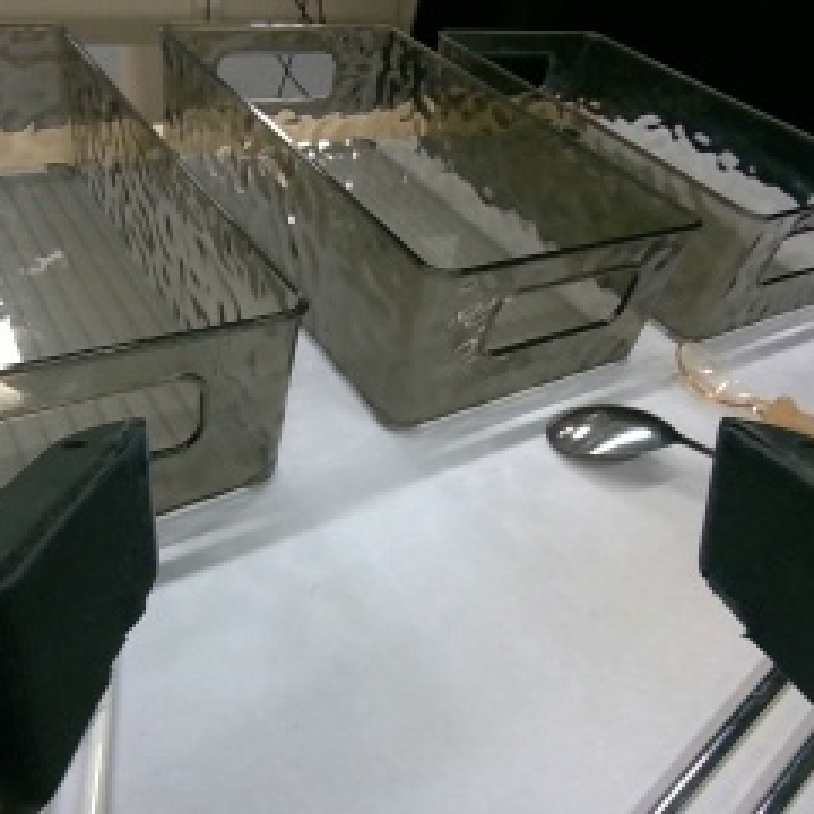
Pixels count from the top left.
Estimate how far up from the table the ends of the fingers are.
approx. 124 mm

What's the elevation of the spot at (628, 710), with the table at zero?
approx. 0 mm

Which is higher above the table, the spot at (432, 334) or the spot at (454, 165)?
the spot at (432, 334)

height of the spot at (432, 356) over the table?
approx. 38 mm

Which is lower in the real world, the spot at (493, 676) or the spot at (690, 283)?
the spot at (493, 676)

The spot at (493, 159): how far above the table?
approx. 42 mm

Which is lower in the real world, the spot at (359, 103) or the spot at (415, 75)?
the spot at (359, 103)

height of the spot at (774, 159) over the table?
approx. 54 mm

